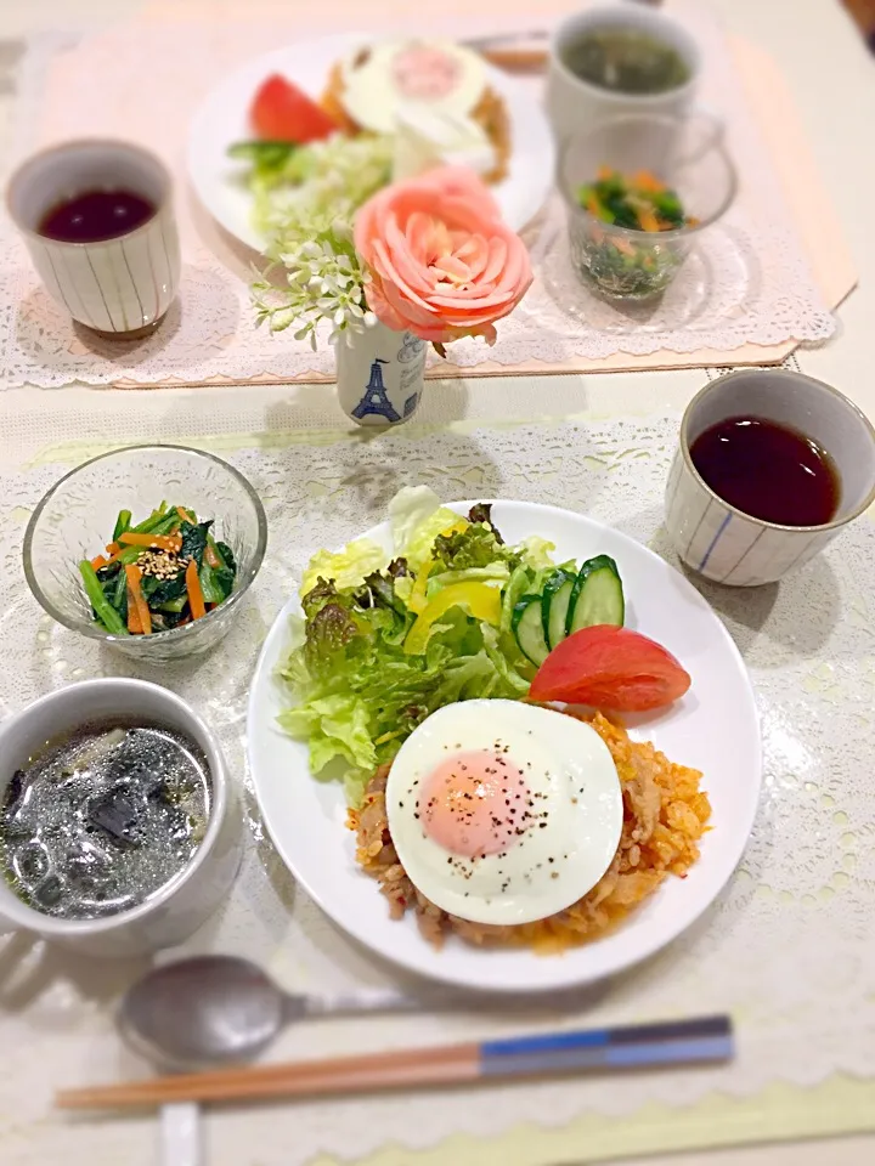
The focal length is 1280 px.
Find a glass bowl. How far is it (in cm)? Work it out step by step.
Pixel: (140, 494)
Edge pixels: (26, 562), (261, 509)
Size in the image = √((261 - 26)² + (562 - 509)²) = 241 px
Actual size ≈ 10.4 cm
Distance = focal length · actual size / size in the image = 1280 · 10.4 / 241 = 55.2 cm
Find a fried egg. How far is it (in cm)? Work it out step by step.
Pixel: (504, 809)
Edge pixels: (385, 792), (619, 828)
Size in the image = √((619 - 385)² + (828 - 792)²) = 237 px
Actual size ≈ 8.8 cm
Distance = focal length · actual size / size in the image = 1280 · 8.8 / 237 = 47.5 cm
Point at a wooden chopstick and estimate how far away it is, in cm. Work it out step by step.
Pixel: (430, 1064)
Edge pixels: (56, 1103), (732, 1035)
Size in the image = √((732 - 56)² + (1103 - 1035)²) = 679 px
Actual size ≈ 24.6 cm
Distance = focal length · actual size / size in the image = 1280 · 24.6 / 679 = 46.4 cm
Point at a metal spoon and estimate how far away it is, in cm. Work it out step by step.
Pixel: (227, 1012)
Edge pixels: (118, 1019), (444, 1000)
Size in the image = √((444 - 118)² + (1019 - 1000)²) = 327 px
Actual size ≈ 11.9 cm
Distance = focal length · actual size / size in the image = 1280 · 11.9 / 327 = 46.6 cm
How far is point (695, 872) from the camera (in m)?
0.480
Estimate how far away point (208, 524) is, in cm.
56.2
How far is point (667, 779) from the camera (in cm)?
49.8
